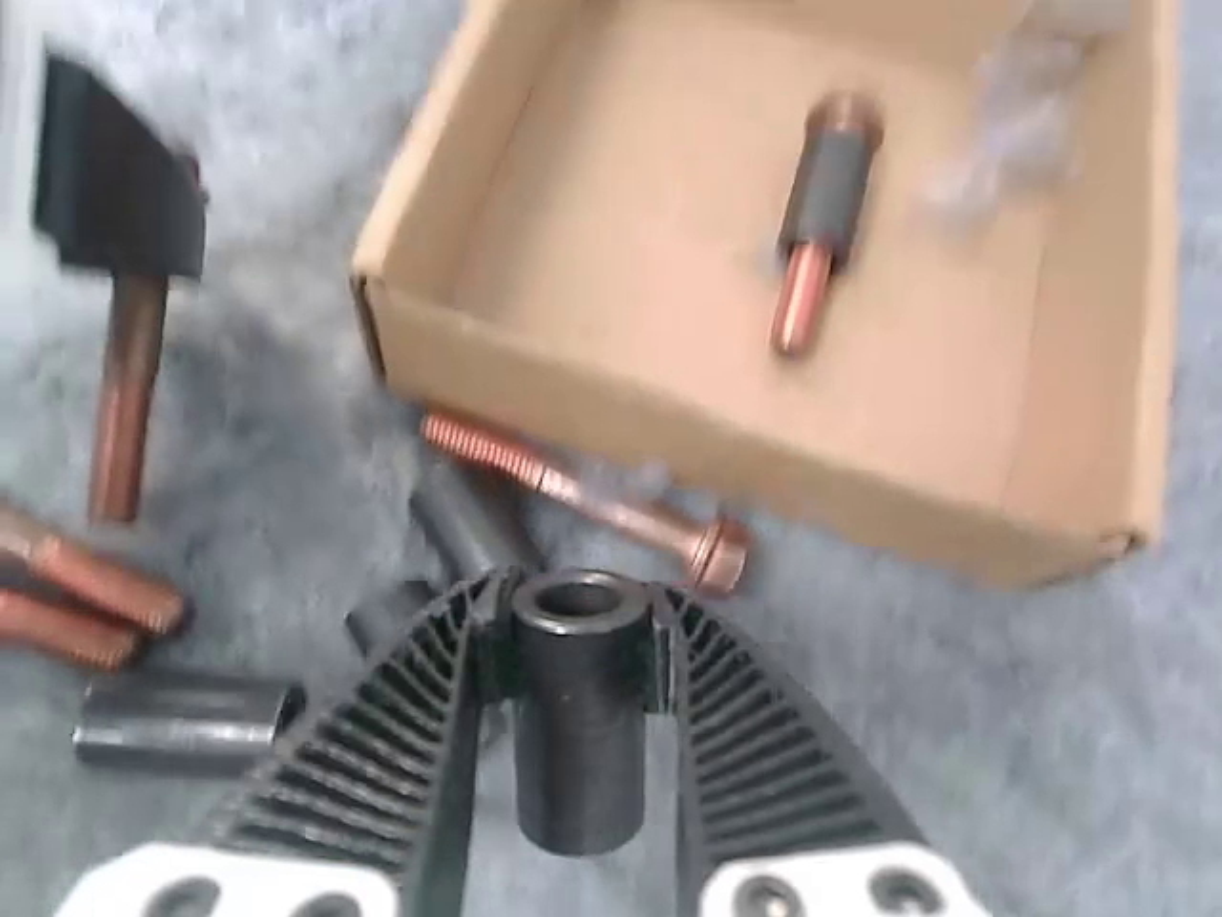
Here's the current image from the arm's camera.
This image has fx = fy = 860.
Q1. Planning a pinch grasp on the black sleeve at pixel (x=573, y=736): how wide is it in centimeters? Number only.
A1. 1.8

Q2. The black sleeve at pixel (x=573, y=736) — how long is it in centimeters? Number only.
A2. 4.0

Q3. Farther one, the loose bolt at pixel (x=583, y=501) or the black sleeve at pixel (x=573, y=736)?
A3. loose bolt

